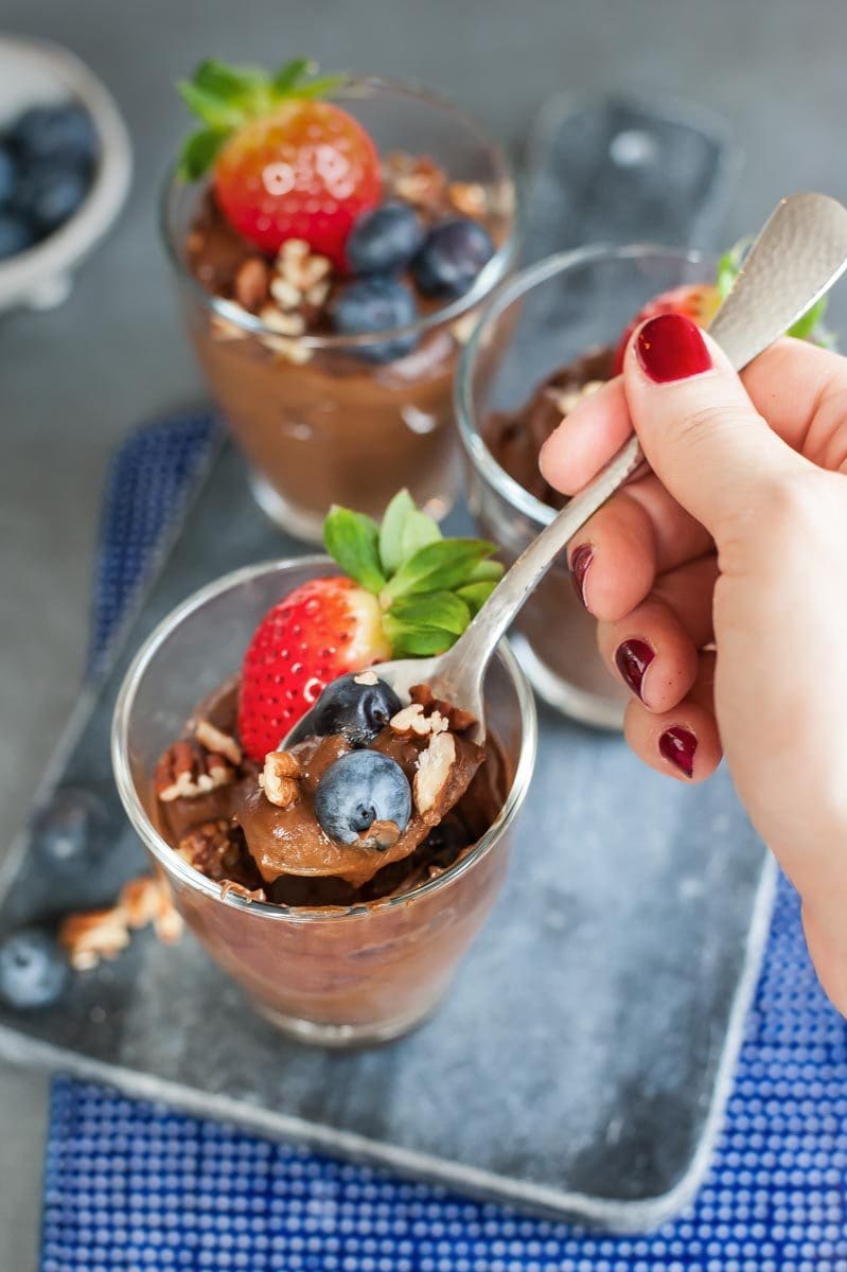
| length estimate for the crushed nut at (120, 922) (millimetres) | 23 |
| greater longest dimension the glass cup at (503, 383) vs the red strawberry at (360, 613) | glass cup |
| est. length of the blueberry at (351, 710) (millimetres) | 16 |
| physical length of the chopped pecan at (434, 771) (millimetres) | 13 |
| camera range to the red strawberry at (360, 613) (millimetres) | 333 |
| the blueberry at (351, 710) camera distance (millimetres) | 309 |
